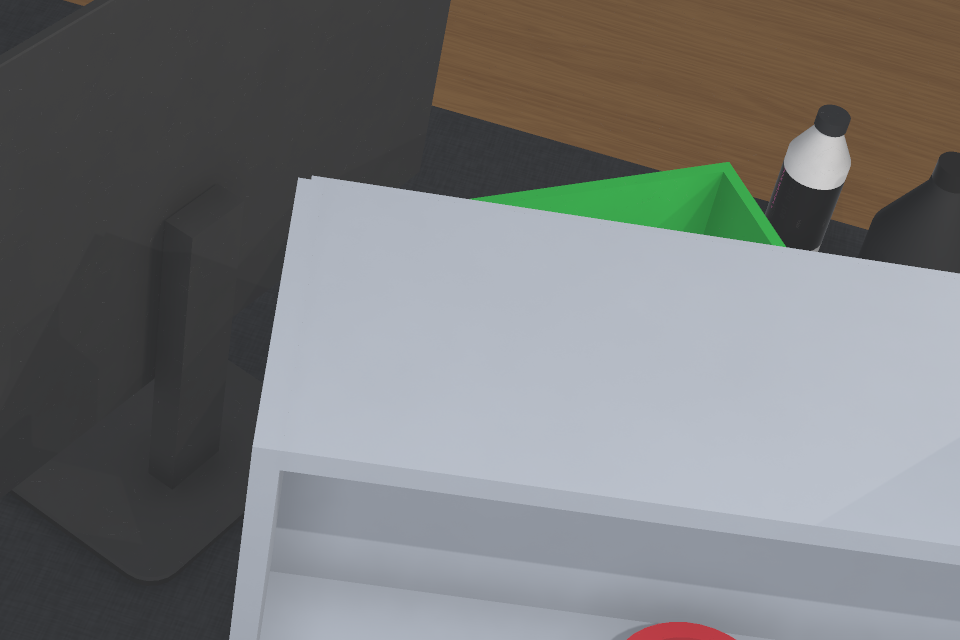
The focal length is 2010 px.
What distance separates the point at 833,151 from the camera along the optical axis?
1.810 m

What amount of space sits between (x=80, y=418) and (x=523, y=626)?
0.435 metres

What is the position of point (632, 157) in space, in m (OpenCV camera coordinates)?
(0.240, -0.256, 3.177)

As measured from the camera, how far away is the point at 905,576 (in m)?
1.133

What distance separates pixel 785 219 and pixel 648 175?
298 mm

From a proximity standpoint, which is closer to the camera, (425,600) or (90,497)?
(425,600)

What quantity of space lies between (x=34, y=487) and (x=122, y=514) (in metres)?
0.072

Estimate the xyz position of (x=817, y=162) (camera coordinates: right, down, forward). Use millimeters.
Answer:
(304, -142, 1813)

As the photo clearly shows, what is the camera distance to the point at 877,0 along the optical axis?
3.597 meters

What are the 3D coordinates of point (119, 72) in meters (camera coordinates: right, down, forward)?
(-0.223, -0.153, 1.249)

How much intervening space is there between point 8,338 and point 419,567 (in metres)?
0.338

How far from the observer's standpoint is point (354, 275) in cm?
90.7

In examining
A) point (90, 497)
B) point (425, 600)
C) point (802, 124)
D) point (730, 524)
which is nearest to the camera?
point (730, 524)

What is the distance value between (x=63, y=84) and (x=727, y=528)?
0.551 meters

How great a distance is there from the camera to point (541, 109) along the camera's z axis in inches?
126.98

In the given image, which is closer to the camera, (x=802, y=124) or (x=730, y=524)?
(x=730, y=524)

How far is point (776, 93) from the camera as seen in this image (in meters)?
3.355

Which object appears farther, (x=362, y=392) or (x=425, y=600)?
(x=425, y=600)

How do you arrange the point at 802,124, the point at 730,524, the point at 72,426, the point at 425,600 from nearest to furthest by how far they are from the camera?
the point at 730,524 < the point at 425,600 < the point at 72,426 < the point at 802,124

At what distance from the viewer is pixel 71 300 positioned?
134.5 centimetres

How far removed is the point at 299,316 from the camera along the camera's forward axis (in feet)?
2.896

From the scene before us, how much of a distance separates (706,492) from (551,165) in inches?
43.76

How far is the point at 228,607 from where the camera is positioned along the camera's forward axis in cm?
151.4
